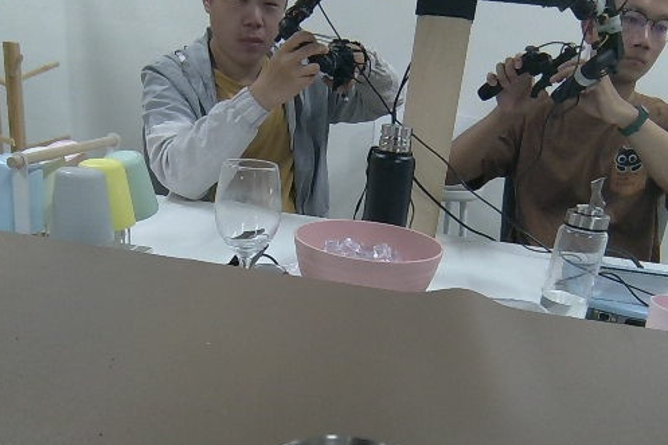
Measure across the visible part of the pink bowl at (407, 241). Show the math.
Actual size ≈ 17.6 cm
Edge pixels: (295, 243), (437, 263)
Size in pixels = √((437 − 295)² + (263 − 243)²) = 143 px
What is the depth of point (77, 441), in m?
0.345
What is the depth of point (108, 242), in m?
0.771
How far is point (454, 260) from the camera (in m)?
1.118
